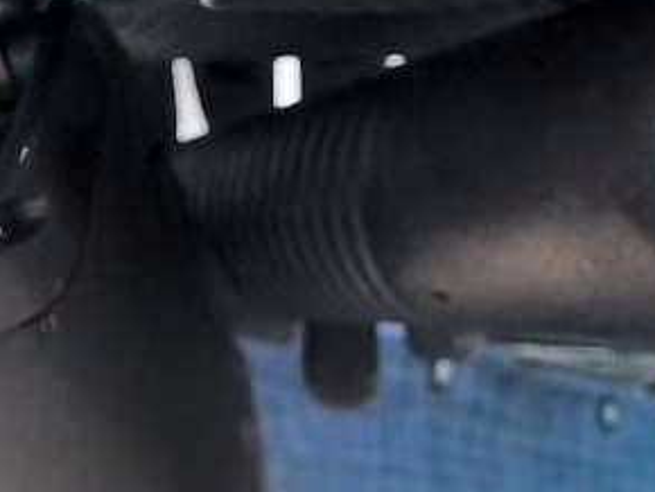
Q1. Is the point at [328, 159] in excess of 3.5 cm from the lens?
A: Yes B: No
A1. A

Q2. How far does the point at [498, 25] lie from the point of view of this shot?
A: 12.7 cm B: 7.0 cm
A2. B

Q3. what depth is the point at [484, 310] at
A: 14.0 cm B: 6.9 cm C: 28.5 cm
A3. B

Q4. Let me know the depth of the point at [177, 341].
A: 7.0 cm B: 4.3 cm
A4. A

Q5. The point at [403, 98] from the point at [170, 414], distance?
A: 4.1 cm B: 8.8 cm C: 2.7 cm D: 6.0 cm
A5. A

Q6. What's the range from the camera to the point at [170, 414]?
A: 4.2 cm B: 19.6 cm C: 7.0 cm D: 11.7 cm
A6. C

